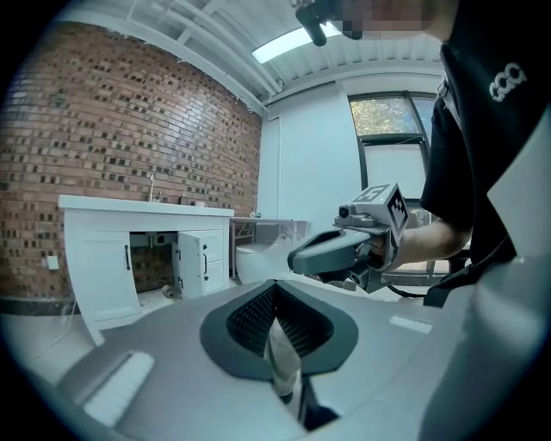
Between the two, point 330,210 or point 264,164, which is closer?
point 330,210

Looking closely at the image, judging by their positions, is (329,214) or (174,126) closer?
(174,126)

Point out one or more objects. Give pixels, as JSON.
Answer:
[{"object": "cabinet", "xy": [146, 257]}]

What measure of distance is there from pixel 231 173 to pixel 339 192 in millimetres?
1328

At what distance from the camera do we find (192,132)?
41.47 inches

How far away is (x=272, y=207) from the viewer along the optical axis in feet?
6.057

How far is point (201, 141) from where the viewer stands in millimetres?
1158

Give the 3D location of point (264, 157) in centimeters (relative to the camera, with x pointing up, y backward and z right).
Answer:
(96.2, -196.1, -17.2)

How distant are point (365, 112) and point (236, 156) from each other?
1.840 meters

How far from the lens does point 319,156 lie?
1533 millimetres

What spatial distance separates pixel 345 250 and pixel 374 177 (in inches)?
65.04

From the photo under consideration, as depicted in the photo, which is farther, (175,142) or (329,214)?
(329,214)

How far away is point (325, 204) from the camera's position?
1.483 m

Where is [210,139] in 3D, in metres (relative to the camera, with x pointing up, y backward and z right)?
(0.880, -1.243, -0.728)

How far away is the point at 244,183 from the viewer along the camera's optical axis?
5.693ft

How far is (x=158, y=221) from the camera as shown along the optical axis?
555mm

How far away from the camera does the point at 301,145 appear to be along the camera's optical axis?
165.8 centimetres

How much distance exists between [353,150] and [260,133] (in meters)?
1.487
